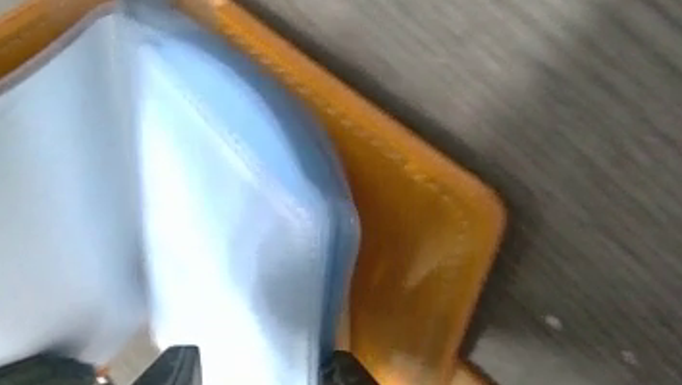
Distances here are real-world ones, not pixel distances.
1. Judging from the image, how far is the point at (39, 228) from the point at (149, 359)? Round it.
approximately 14 cm
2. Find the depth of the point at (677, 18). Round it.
approximately 9 cm
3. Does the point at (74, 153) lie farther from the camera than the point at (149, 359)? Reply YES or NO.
NO
